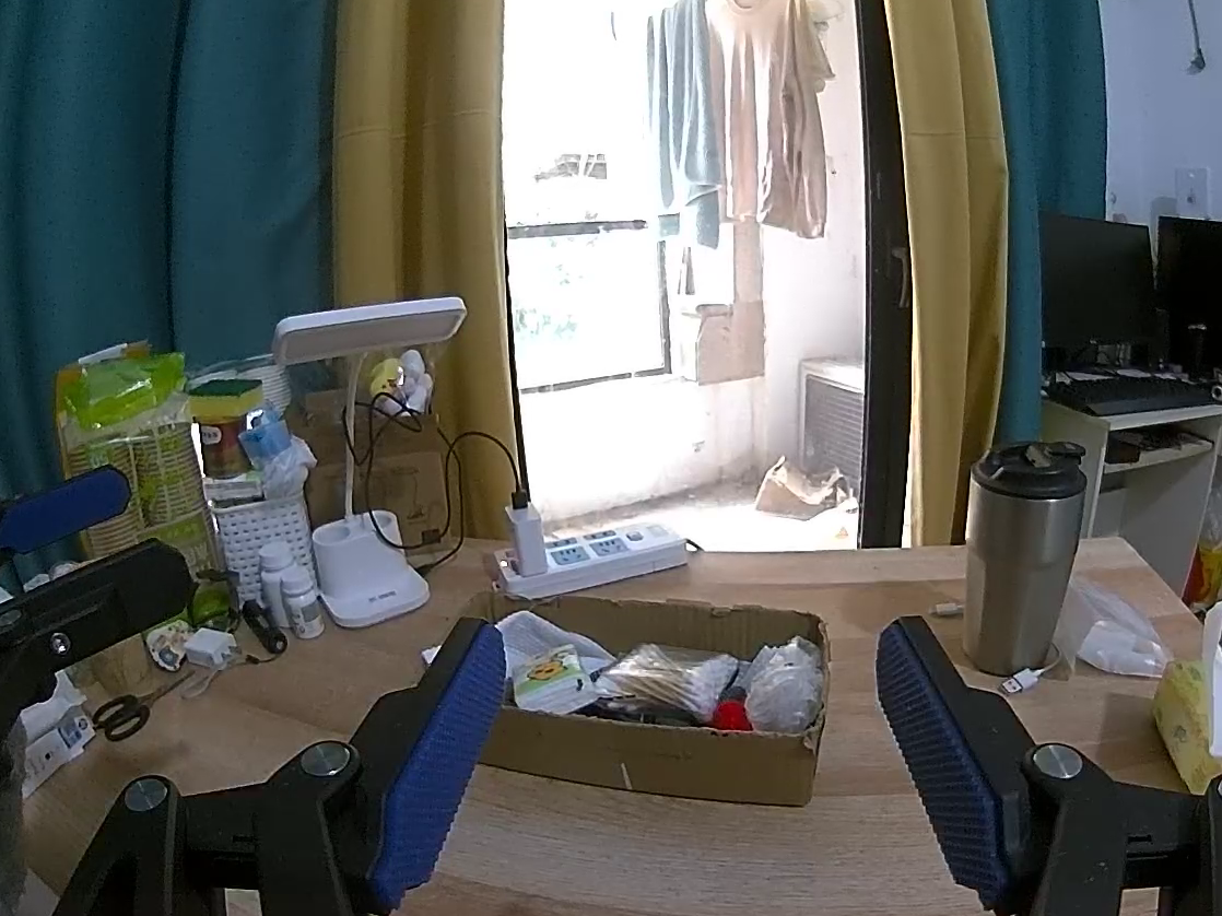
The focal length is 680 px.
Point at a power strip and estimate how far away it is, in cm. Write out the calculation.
Location: (599, 558)
Endpoints: (500, 578), (684, 541)
Apparent span = √((684 - 500)² + (578 - 541)²) = 188 px
Real span ≈ 18.7 cm
Distance = focal length × real span / apparent span = 680 × 18.7 / 188 = 67.6 cm
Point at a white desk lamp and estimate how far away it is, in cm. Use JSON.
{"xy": [368, 582], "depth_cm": 59.9}
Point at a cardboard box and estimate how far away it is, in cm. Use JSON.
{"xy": [768, 770], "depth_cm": 34.5}
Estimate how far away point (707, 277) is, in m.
2.634
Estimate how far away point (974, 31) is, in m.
0.931
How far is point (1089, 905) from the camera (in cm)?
4.7
